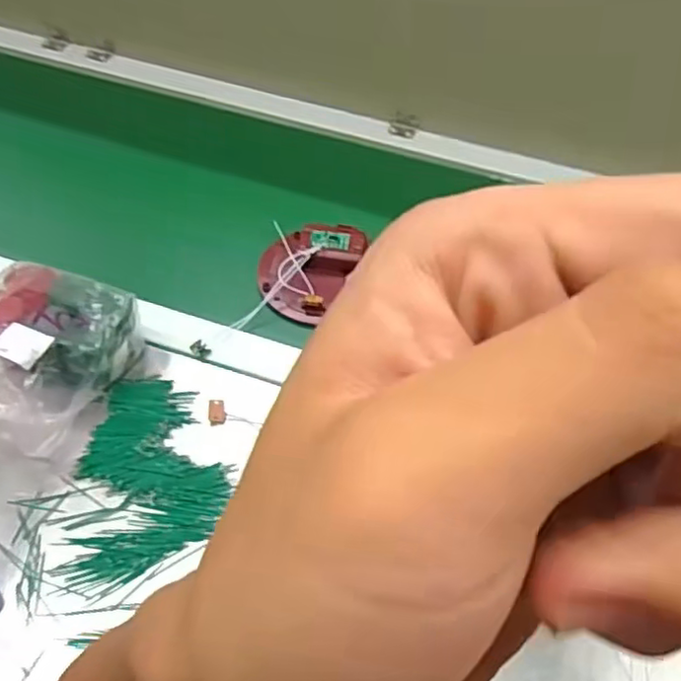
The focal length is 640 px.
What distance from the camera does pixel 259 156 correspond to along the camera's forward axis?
42.67 inches

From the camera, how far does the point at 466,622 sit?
0.226ft

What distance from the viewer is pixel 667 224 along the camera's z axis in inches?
3.29

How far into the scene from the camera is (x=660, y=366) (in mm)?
63

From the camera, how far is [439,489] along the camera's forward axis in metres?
0.065

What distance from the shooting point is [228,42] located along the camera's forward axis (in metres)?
1.140

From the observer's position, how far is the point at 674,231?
3.27 inches

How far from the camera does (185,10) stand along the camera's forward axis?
1.076 metres

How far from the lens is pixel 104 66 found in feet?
2.865
